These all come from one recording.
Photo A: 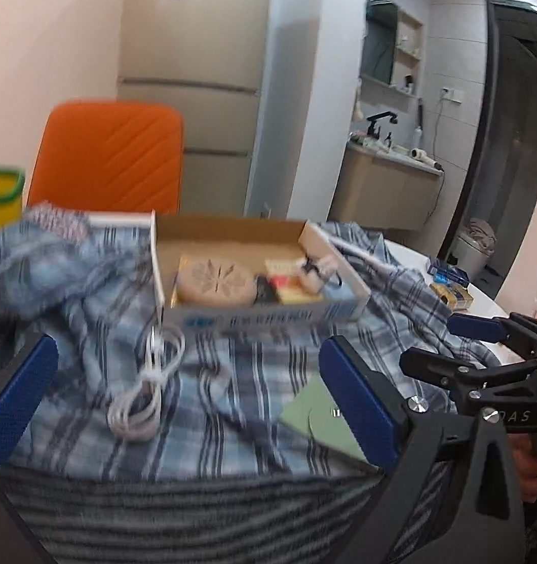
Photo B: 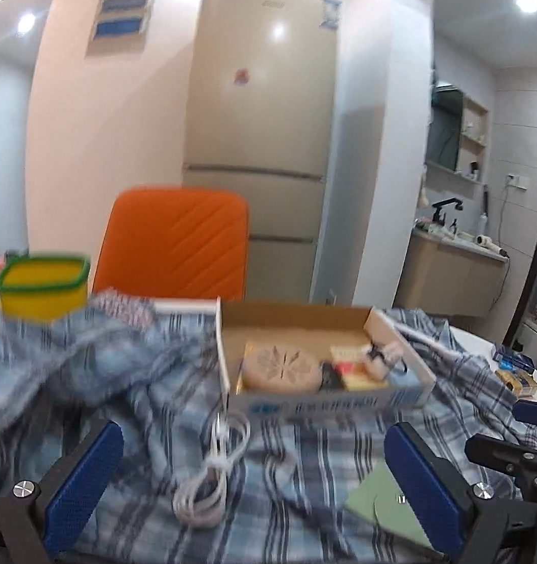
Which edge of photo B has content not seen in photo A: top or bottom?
Top
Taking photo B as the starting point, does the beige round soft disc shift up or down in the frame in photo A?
Up
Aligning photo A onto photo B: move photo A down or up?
Down
